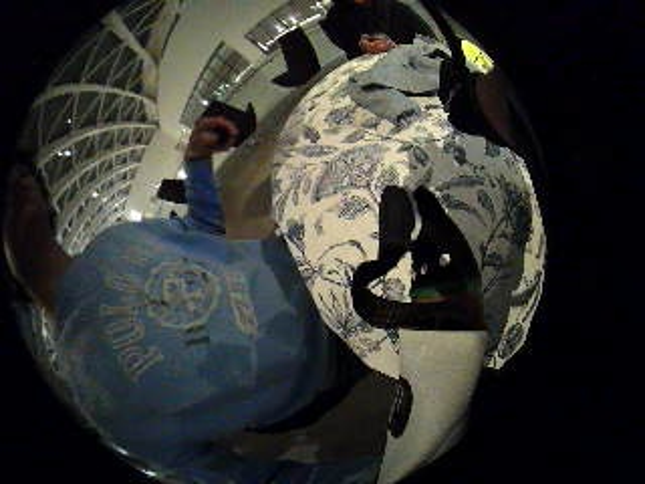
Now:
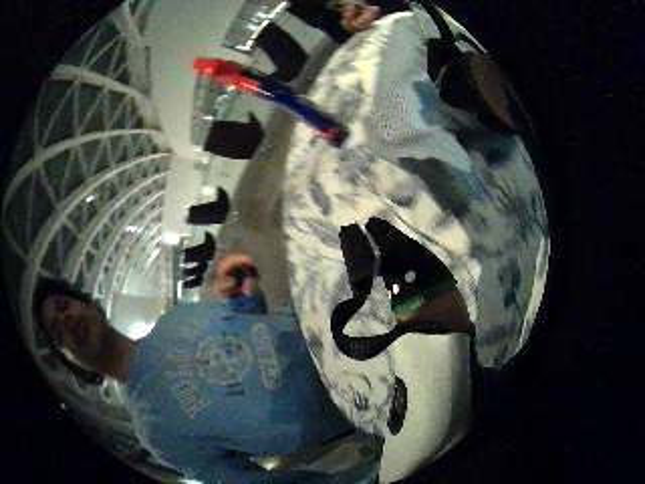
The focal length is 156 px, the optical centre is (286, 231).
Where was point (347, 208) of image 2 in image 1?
[329, 138]
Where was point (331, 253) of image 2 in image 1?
[313, 165]
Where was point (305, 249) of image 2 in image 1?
[289, 171]
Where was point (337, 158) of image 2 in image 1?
[326, 115]
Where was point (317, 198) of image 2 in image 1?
[305, 138]
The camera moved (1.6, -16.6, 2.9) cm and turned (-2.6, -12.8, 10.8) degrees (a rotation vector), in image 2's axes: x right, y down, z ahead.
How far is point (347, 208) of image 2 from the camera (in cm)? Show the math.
Match in image 1: (329, 138)
Lens distortion: too large to triangulate
Depth ~ 19.4 cm
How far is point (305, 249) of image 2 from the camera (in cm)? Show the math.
Match in image 1: (289, 171)
Lens distortion: small
Without the rotation = (289, 171) rotated by (2.6, 12.8, -10.8) degrees = (312, 158)
Disparity in y = 158 - 249 = -91 px
Pixels from centre = 158 - 231 = -73 px
Depth = (focal length * move down - pixels from centre * move ahead) / disparity = (156 * (-16.6) - (-73) * 2.9) / (-91) = (-2589.6 - (-211.7)) / (-91) = -2377.9 / (-91) = 26.1 cm
